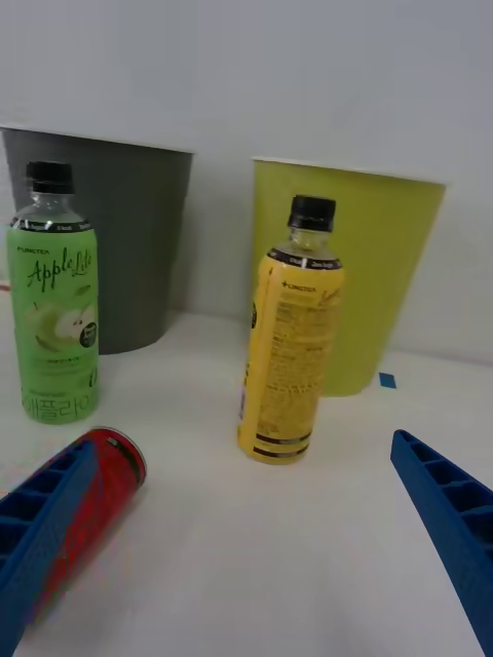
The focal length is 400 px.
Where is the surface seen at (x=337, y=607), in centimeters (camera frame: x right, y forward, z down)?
(5.2, 22.4, 15.6)

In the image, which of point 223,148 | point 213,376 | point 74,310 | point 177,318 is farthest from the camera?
point 177,318

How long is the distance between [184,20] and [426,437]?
1.749 feet

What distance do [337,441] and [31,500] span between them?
0.972ft

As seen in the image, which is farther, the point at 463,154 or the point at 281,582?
the point at 463,154

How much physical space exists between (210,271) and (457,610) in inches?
18.50

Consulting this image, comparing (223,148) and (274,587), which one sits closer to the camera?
(274,587)

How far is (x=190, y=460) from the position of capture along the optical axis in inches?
12.56

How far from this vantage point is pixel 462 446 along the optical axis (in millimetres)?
382

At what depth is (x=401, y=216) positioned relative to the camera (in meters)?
0.352

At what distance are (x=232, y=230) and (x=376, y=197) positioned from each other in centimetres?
25.7

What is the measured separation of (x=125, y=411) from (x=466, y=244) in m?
0.461

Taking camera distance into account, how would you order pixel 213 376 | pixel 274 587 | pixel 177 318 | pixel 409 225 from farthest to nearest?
pixel 177 318 → pixel 213 376 → pixel 409 225 → pixel 274 587

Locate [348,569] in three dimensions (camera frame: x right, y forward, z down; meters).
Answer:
(0.064, 0.247, 0.149)

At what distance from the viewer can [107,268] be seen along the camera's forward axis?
0.414m

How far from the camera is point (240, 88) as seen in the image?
0.485 m

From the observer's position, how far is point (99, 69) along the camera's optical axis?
49.8 cm

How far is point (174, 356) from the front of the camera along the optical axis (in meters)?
0.480

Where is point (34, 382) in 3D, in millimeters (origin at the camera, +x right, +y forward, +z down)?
(-167, 318, 42)

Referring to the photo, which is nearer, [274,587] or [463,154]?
[274,587]

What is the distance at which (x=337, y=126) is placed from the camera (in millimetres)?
486

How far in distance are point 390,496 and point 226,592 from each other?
151 millimetres

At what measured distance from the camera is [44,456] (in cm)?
30.2
